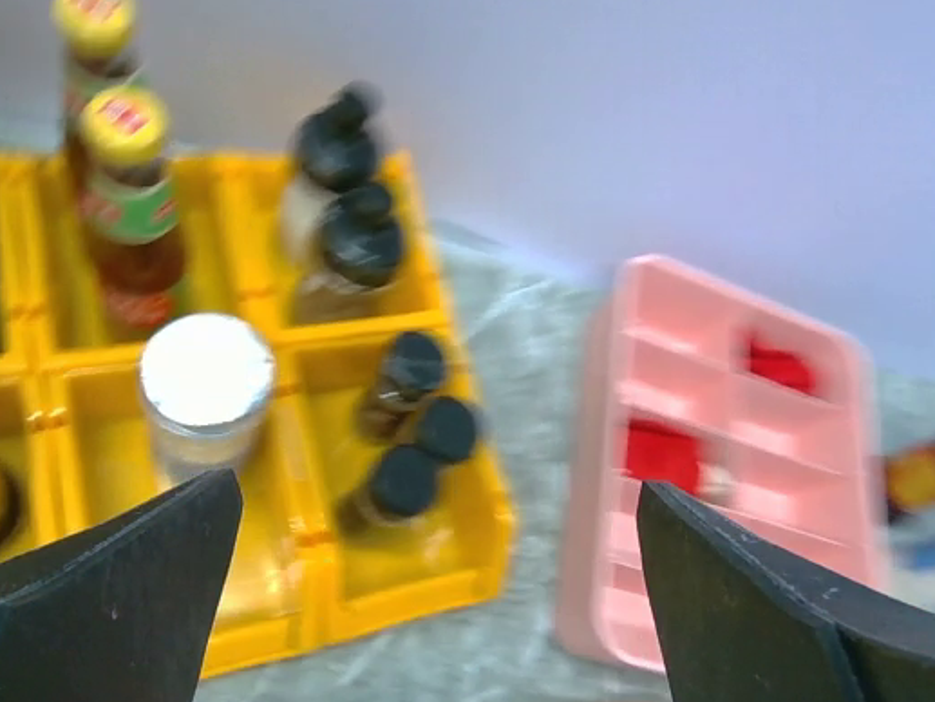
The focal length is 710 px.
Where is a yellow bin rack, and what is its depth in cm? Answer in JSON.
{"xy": [56, 398], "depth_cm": 36.6}
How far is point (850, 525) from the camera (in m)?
0.552
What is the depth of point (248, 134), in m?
0.515
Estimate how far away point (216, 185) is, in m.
0.445
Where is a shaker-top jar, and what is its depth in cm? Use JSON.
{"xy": [333, 151], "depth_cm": 43.6}
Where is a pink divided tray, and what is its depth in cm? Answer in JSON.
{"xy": [671, 332], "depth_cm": 60.4}
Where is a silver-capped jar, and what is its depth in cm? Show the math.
Position in the image: (205, 366)
Opposite edges: (144, 407), (273, 380)
Size in the image = √((273 − 144)² + (407 − 380)²) = 132 px
Actual size ≈ 5.8 cm
Depth = focal length × actual size ÷ size in the image = 710 × 5.8 ÷ 132 = 31.2 cm
